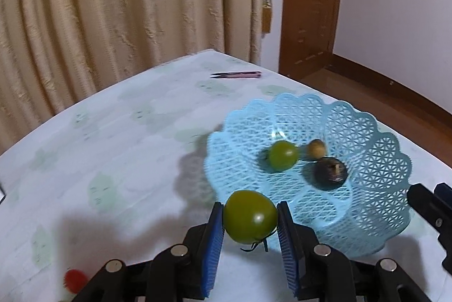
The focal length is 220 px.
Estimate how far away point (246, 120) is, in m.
0.26
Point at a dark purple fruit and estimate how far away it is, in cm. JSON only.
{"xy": [331, 173], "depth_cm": 22.5}
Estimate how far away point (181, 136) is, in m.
0.30
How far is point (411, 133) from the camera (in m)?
1.61
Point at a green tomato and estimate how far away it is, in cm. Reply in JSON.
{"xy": [249, 215], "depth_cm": 10.9}
